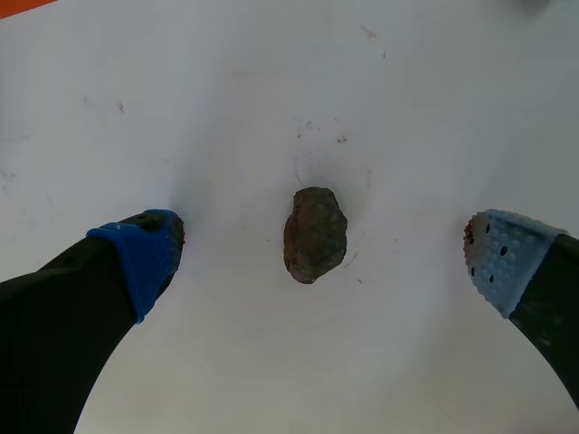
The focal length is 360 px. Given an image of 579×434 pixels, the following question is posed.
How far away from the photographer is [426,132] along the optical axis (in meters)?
0.11

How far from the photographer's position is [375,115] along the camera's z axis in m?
0.11

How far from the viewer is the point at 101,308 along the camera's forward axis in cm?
7.8

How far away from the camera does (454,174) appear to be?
11.6 cm

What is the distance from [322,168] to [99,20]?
77 mm

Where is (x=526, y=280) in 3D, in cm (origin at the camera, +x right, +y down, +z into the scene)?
(5.5, 1.4, 8.3)

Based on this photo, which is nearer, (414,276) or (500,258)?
(500,258)

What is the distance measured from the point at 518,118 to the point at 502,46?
23 mm

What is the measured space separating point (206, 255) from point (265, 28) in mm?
73

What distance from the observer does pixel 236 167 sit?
113mm

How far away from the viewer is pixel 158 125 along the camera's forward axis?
0.355ft

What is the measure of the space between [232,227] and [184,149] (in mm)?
29

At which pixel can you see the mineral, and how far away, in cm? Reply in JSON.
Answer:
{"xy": [314, 233], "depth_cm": 10.3}

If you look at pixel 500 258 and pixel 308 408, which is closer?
pixel 500 258

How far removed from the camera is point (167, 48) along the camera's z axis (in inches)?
4.01

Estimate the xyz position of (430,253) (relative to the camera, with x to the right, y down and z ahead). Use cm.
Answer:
(4.8, 1.1, 12.5)

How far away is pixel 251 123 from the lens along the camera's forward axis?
0.11 metres

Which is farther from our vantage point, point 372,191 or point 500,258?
point 372,191
